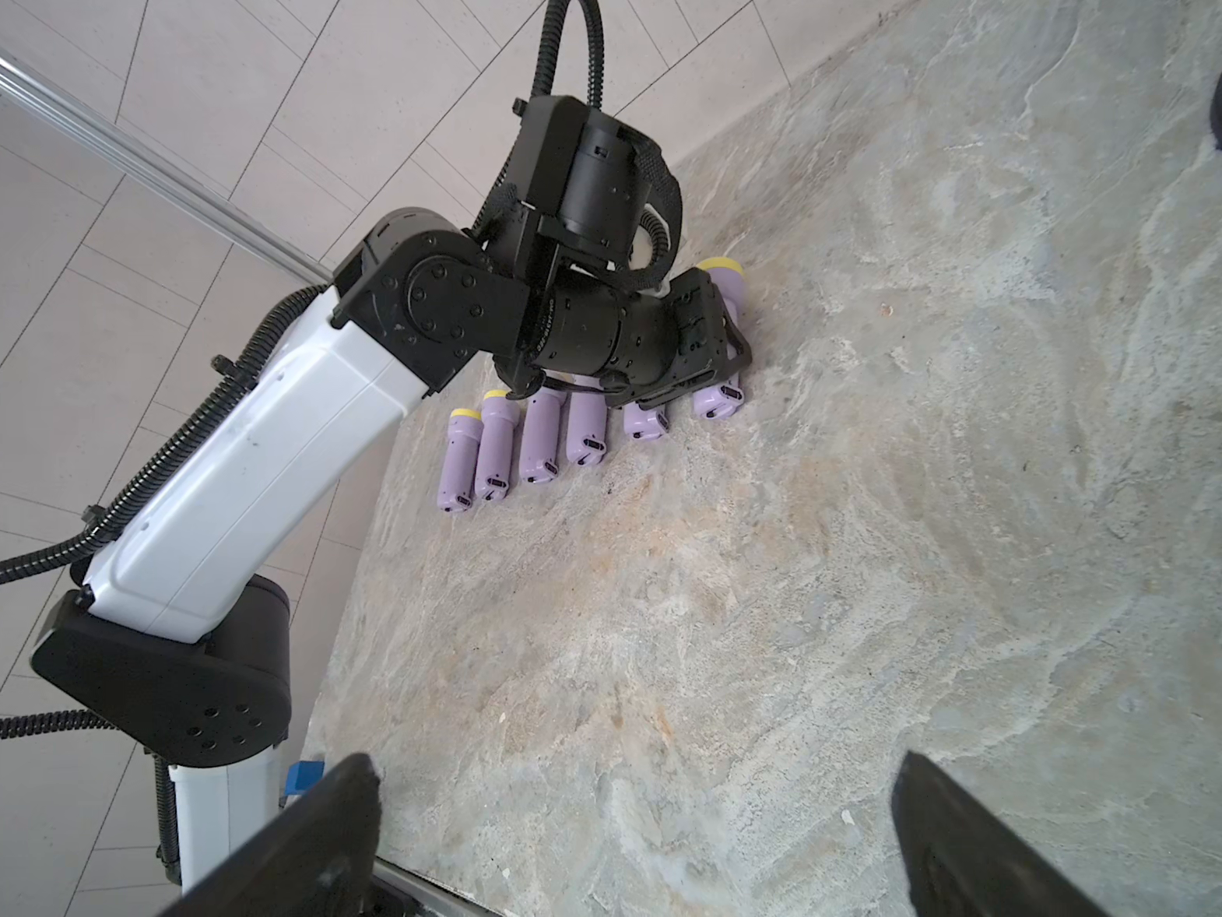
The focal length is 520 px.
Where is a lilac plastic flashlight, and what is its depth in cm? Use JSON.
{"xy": [456, 486], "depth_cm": 62.8}
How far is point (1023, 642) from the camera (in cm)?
25.9
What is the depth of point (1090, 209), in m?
0.307
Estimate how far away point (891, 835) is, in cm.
26.6
